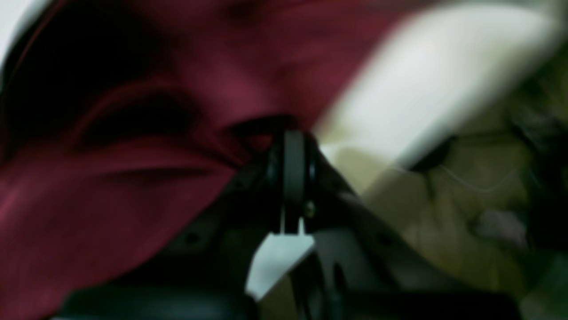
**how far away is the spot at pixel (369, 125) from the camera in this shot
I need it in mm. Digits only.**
163

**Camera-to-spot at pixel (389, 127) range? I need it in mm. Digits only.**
165

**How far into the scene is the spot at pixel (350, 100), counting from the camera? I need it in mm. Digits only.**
160

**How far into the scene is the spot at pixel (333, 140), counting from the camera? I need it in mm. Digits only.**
162

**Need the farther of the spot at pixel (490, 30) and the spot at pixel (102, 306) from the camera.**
spot at pixel (490, 30)

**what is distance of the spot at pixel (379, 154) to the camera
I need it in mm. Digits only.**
165

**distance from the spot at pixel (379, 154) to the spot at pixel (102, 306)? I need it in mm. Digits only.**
159

